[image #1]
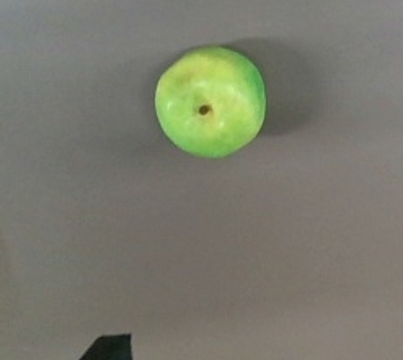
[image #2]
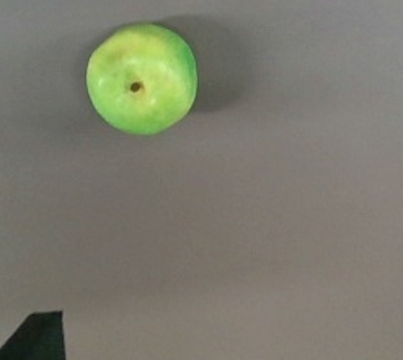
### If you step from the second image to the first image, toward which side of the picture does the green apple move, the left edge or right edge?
right edge

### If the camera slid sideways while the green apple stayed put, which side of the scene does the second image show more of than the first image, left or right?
right

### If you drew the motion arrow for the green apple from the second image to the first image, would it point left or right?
right

